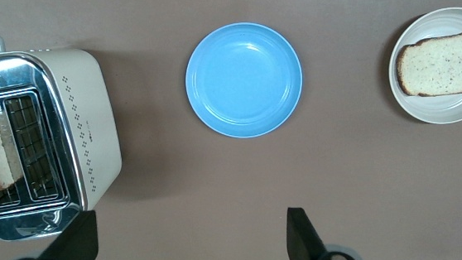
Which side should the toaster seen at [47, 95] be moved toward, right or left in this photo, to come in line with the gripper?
right
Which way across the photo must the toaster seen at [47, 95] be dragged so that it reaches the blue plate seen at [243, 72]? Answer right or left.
right
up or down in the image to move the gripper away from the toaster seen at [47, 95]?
down
